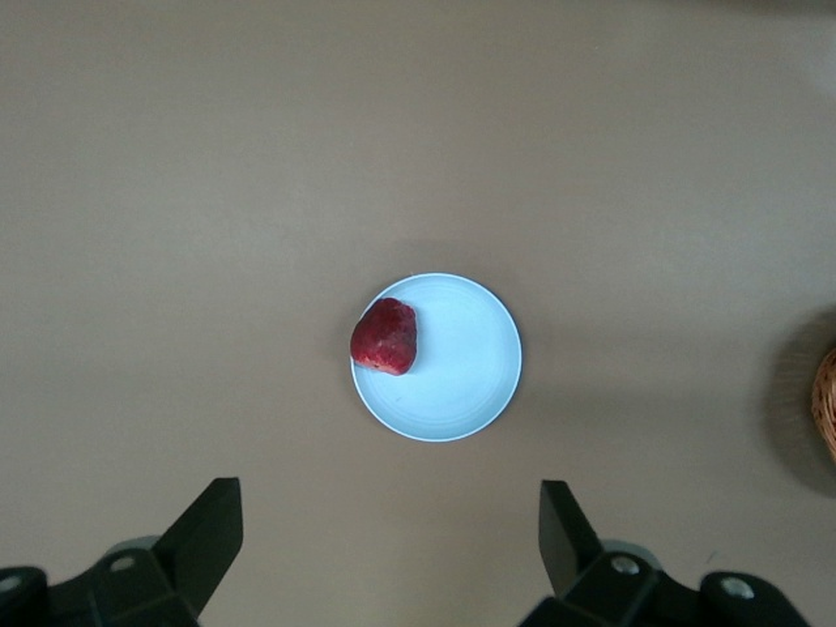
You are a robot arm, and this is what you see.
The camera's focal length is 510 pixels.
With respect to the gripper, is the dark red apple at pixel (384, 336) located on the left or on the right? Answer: left
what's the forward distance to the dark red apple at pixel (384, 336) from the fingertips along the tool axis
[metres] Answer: 0.378 metres
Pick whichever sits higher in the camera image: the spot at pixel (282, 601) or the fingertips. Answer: the fingertips
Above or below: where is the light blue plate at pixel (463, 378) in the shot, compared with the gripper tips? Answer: above
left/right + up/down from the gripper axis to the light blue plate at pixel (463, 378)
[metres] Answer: right: 0.059 metres, down: 0.048 metres
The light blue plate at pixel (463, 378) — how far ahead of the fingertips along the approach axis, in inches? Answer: 17.4 inches
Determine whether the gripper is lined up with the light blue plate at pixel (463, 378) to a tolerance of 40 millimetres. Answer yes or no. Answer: no
